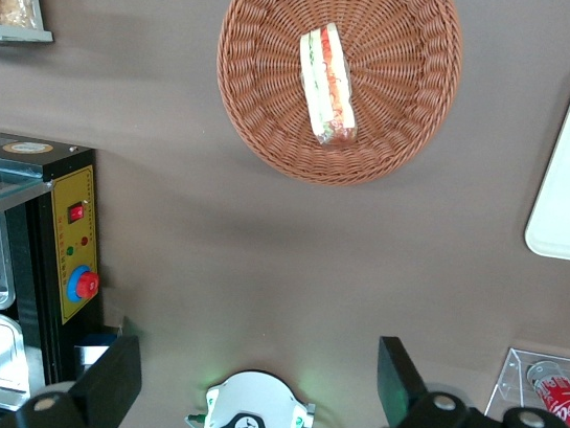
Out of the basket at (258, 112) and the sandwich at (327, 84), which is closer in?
the sandwich
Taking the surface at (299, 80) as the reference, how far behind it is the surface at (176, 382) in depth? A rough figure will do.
23 cm
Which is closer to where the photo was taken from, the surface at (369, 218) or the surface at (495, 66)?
the surface at (495, 66)
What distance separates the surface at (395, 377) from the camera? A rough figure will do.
12 cm
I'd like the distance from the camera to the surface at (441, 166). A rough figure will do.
56 cm
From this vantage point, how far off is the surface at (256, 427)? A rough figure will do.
62 cm
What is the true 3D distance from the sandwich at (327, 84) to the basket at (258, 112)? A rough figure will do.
13 cm
